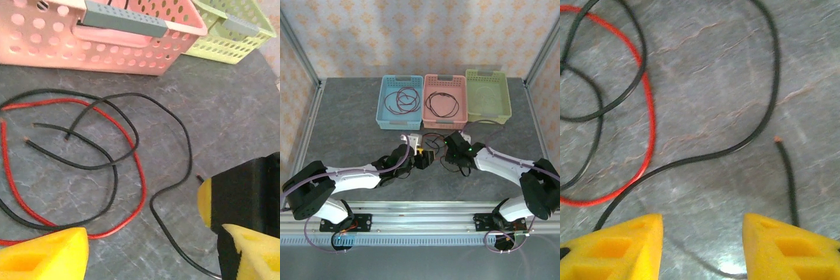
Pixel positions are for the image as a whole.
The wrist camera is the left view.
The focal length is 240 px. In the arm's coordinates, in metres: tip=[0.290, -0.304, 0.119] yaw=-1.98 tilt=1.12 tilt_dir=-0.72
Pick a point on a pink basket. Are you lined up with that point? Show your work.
Pink basket: at (97, 37)
Spot straight below the gripper: (75, 269)
Offset right in the picture ≈ -0.027 m (as if seen from straight overhead; perspective puts the point's pixel right of the landing spot)
Offset up in the picture ≈ 0.181 m
Picture right, in the arm's axes = (cos(yaw), sin(yaw)) = (cos(-1.98), sin(-1.98)) = (-0.398, -0.917)
Picture up, in the arm's axes = (-sin(yaw), cos(yaw)) = (0.917, -0.398)
Move = offset right × picture right + offset up × picture up = -0.027 × (-0.398, -0.917) + 0.181 × (0.917, -0.398) = (0.177, -0.047) m
Goal = tip + move = (0.290, -0.304) + (0.177, -0.047) = (0.467, -0.351) m
Distance to move = √(0.177² + (-0.047)²) = 0.183 m
Lined up (within 0.02 m)? 0.183 ≥ 0.02, so no
